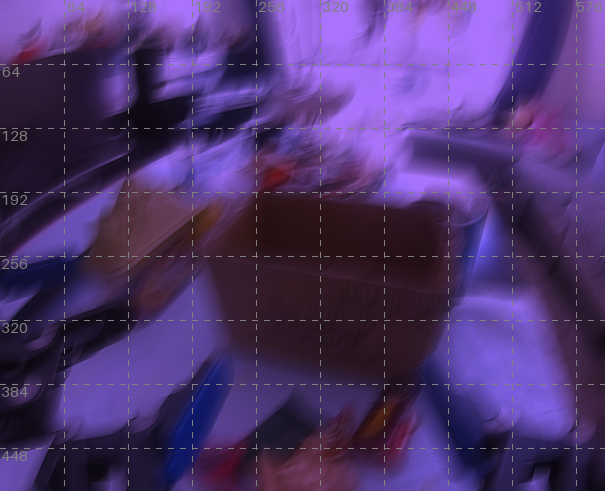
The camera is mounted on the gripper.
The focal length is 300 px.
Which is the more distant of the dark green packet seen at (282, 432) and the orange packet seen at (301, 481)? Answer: Probably the dark green packet.
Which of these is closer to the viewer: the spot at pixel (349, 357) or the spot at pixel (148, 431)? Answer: Going with the spot at pixel (148, 431).
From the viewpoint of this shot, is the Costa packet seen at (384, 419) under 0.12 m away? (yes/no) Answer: No
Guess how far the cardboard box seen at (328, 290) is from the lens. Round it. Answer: Approximately 0.24 m.
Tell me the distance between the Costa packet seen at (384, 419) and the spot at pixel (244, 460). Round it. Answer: The distance is about 0.14 m.
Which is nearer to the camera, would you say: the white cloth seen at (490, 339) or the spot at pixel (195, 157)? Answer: The white cloth seen at (490, 339) is closer to the camera.
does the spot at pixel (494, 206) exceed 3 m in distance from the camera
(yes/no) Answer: No
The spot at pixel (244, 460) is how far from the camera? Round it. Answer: Roughly 0.22 m from the viewpoint.
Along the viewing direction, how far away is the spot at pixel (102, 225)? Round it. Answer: Roughly 0.34 m.
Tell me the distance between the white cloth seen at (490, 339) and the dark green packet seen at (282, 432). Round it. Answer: That's roughly 0.29 m.
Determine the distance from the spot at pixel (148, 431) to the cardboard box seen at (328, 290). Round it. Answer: Best guess: 0.19 m.
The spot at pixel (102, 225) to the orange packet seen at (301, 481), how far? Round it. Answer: Best guess: 0.37 m.
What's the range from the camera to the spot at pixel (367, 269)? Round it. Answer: Around 0.39 m.
